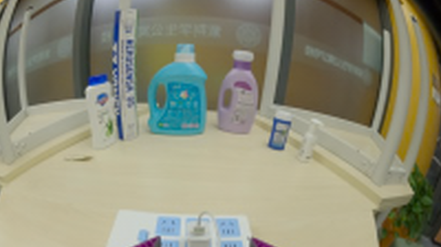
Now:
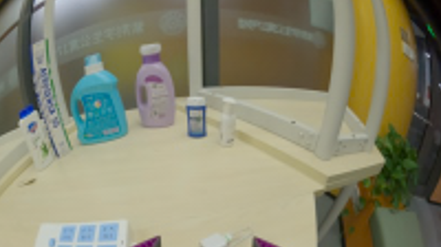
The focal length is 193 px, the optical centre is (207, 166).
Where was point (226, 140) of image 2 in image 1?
[305, 156]
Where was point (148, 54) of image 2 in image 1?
[241, 60]
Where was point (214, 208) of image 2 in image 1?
[310, 213]
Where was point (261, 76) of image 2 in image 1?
[317, 103]
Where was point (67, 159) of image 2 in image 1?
[132, 144]
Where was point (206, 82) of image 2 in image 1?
[276, 100]
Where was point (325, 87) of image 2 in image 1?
[369, 122]
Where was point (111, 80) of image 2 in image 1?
[201, 74]
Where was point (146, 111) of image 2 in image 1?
[227, 114]
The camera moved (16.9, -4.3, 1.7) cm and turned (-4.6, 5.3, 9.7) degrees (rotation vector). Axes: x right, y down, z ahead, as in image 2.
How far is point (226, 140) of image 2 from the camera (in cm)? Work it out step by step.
In image 1: (305, 156)
Lens distortion: too large to triangulate
Depth by eye ≈ 49.9 cm
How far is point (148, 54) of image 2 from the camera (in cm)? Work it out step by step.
In image 1: (241, 60)
Lens distortion: too large to triangulate
Depth by eye ≈ 47.4 cm
